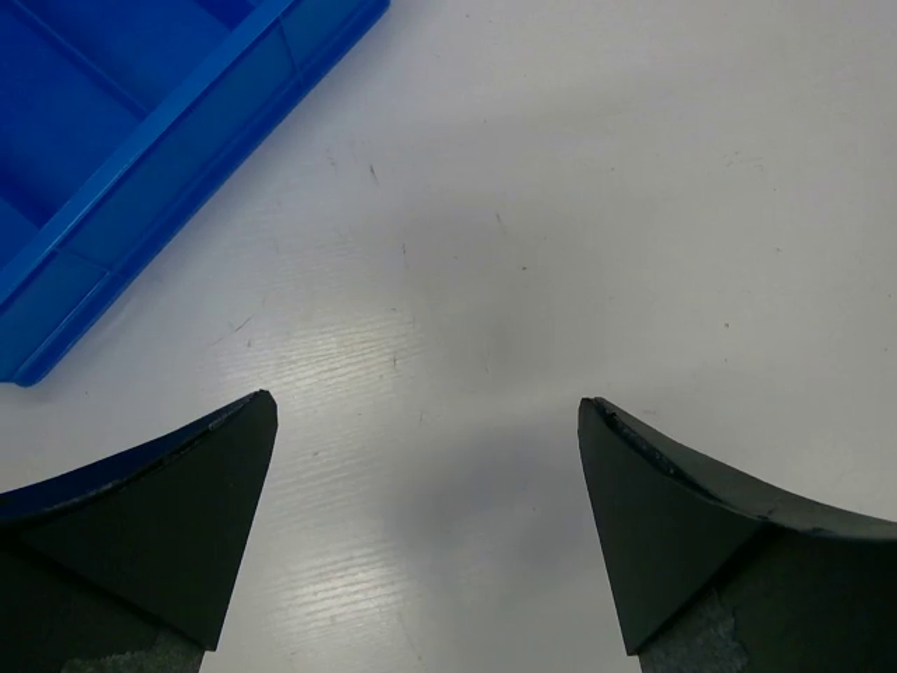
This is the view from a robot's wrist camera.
(1) Gripper needs to go left or right to reach the blue container seen at (x=135, y=101)?
Solution: Should be left.
(2) How far ahead of your fingertips is the blue container seen at (x=135, y=101), counting only the way the gripper faces?
Solution: The blue container seen at (x=135, y=101): 24.4 cm.
